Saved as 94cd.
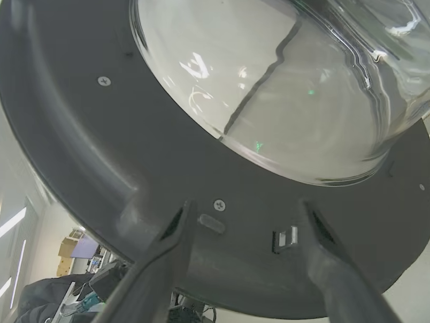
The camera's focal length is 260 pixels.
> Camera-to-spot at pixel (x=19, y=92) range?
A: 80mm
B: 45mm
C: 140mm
C
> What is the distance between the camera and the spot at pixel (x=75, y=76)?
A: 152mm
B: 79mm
A
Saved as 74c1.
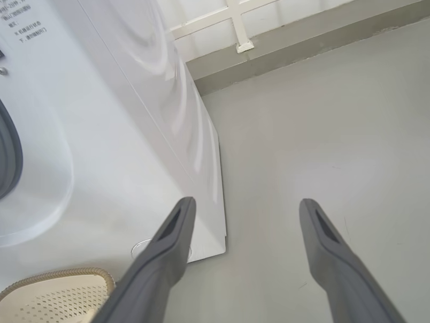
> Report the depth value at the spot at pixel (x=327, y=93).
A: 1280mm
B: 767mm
B
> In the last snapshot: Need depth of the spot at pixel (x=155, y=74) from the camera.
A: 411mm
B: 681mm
A
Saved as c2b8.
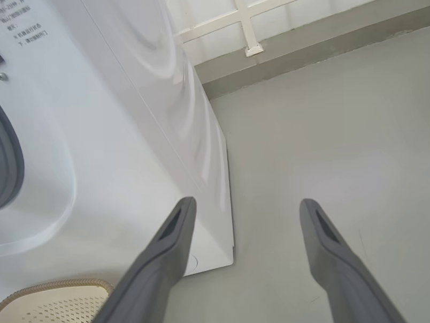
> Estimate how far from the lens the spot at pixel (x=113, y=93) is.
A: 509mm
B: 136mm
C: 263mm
C
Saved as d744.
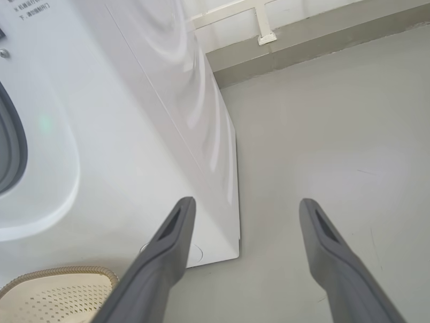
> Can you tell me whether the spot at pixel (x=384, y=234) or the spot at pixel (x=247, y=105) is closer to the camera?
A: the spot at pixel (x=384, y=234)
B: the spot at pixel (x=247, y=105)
A
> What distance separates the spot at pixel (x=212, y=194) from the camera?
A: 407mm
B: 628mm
A
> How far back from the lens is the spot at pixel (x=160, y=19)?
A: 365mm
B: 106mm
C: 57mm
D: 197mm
A
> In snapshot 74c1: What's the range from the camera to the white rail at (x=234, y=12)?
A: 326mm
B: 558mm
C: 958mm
C
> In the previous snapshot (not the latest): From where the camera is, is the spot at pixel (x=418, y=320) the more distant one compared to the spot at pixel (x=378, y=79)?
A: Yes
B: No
B
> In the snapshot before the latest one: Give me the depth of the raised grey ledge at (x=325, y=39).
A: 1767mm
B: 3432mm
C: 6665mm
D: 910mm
D
